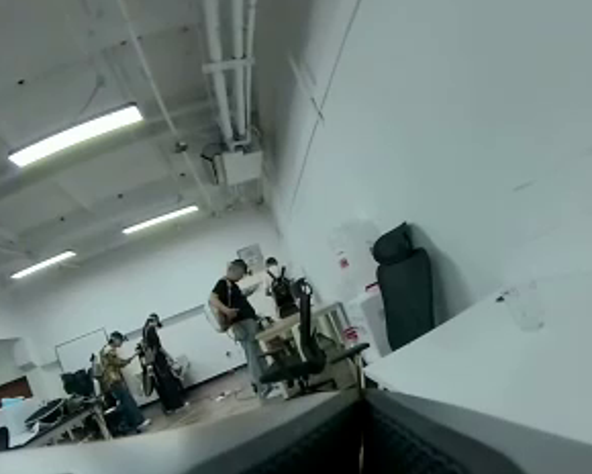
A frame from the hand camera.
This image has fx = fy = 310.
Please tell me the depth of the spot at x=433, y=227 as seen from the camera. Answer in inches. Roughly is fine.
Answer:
~51 in
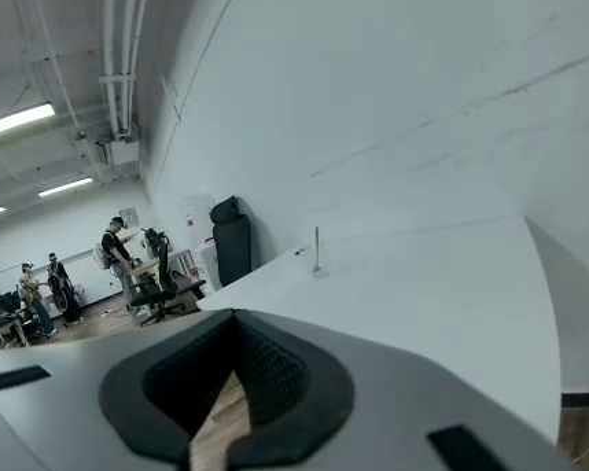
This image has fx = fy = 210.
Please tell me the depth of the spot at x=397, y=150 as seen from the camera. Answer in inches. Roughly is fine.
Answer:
~25 in
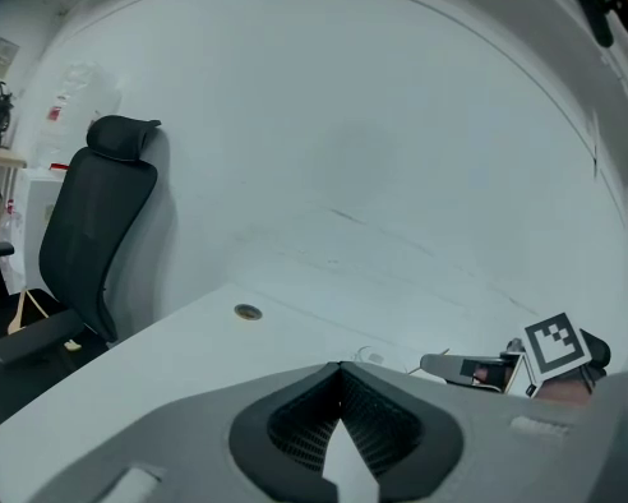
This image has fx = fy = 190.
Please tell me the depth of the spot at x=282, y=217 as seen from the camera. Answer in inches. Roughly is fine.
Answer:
~22 in
